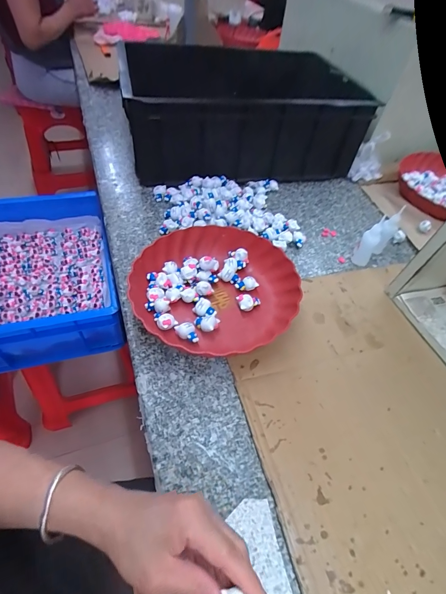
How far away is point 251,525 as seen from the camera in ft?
1.04

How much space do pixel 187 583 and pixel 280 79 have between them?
0.94 meters

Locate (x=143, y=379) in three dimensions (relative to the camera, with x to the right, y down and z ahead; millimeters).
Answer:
(-103, 107, 409)

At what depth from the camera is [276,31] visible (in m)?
1.05

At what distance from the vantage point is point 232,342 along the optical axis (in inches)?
17.50

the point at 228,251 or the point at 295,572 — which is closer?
the point at 295,572

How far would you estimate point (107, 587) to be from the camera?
366 millimetres

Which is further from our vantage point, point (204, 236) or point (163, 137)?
point (163, 137)

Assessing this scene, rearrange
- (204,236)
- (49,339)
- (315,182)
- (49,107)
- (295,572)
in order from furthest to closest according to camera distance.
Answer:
(49,107)
(315,182)
(49,339)
(204,236)
(295,572)

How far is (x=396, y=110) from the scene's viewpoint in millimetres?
698

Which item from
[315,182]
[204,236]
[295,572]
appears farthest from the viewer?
[315,182]

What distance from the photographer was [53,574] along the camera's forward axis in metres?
0.34

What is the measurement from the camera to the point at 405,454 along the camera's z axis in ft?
1.24

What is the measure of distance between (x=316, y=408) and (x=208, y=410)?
13.7 centimetres

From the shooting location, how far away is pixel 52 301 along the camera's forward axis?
70.7cm

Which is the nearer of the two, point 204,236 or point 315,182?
point 204,236

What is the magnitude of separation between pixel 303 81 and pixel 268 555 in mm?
911

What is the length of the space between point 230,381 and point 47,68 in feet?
5.38

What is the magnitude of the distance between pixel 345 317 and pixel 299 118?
38.6 cm

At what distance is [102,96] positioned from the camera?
0.94 m

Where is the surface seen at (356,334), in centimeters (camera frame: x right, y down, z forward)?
(20.3, 5.7, 48.1)

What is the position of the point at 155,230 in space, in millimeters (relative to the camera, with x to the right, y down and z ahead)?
(-126, -123, 588)

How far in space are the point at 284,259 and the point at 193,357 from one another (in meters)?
0.21
